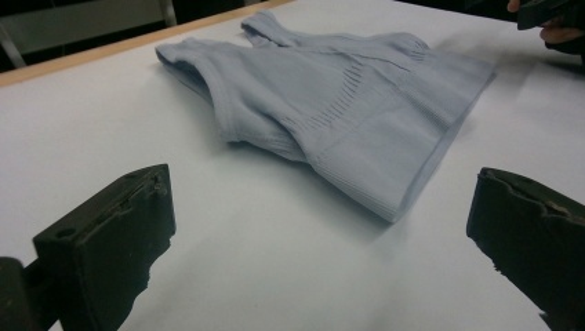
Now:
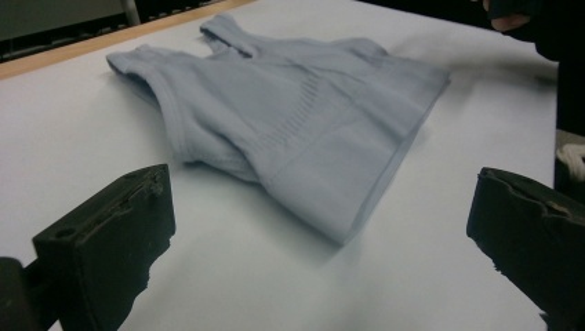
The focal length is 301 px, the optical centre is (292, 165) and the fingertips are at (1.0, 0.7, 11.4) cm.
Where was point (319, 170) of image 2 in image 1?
[365, 151]
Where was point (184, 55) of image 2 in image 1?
[229, 45]
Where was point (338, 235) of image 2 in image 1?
[387, 213]
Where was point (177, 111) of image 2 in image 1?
[225, 92]
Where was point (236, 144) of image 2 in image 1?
[283, 123]
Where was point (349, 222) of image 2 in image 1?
[397, 202]
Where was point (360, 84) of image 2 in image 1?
[405, 72]
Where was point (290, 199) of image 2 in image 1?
[338, 175]
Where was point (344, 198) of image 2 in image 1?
[391, 180]
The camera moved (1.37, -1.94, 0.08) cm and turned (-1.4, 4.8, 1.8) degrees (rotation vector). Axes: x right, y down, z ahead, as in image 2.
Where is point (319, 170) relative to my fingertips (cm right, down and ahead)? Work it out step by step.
Same point in image 1: (365, 151)
Lens distortion: small
With the camera's turn undone = (365, 151) rotated by (1.4, -4.8, -1.8) degrees = (338, 142)
Disparity in y = 142 - 170 = -28 px
Pixels from centre = 142 - 165 = -23 px
Depth = (focal length · move down - pixels from centre · move ahead) / disparity = (301 · (-1.94) - (-23) · 0.08) / (-28) = (-583.94 - (-1.84)) / (-28) = -582.1 / (-28) = 20.8 cm
Right of the camera = (x - centre x) · depth / focal length = (319 - 292) · 20.8 / 301 = 1.9 cm
Down from the camera = (y - centre y) · depth / focal length = (170 - 165) · 20.8 / 301 = 0.3 cm
Offset = (right, down, depth) - fingertips = (1.9, 0.3, 20.8) - (1.0, 0.7, 11.4) = (0.9, -0.4, 9.4) cm
Between the fingers? no
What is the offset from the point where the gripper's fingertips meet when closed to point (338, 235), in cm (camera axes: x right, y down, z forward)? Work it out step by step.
Same point in image 1: (387, 213)
Lens distortion: small
With the camera's turn undone = (387, 213) rotated by (1.4, -4.8, -1.8) degrees = (361, 202)
Disparity in y = 202 - 235 = -33 px
Pixels from centre = 202 - 165 = 37 px
Depth = (focal length · move down - pixels from centre · move ahead) / disparity = (301 · (-1.94) - 37 · 0.08) / (-33) = (-583.94 - 2.96) / (-33) = -586.9 / (-33) = 17.8 cm
Right of the camera = (x - centre x) · depth / focal length = (338 - 292) · 17.8 / 301 = 2.7 cm
Down from the camera = (y - centre y) · depth / focal length = (235 - 165) · 17.8 / 301 = 4.1 cm
Offset = (right, down, depth) - fingertips = (2.7, 4.1, 17.8) - (1.0, 0.7, 11.4) = (1.7, 3.4, 6.4) cm
Between the fingers? no
